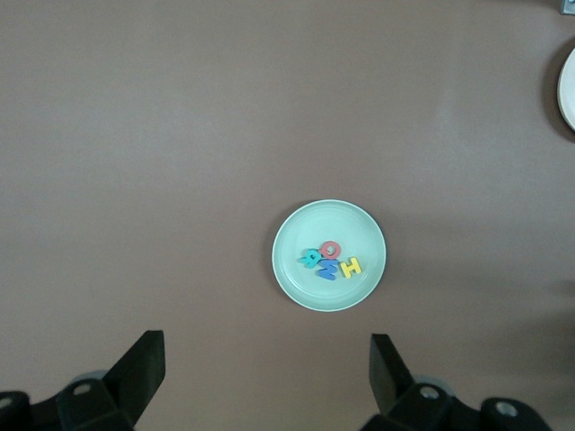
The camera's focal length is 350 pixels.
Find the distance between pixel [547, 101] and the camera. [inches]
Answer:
24.2 inches or so.
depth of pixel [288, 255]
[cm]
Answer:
It's roughly 62.4 centimeters from the lens.
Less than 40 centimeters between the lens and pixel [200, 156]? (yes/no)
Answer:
No
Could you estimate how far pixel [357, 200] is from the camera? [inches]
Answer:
Pixel [357, 200] sits about 24.5 inches away.
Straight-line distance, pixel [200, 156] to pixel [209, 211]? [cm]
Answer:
It comes to 9.6 centimeters.
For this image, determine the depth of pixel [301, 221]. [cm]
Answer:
Close to 61.7 centimeters.
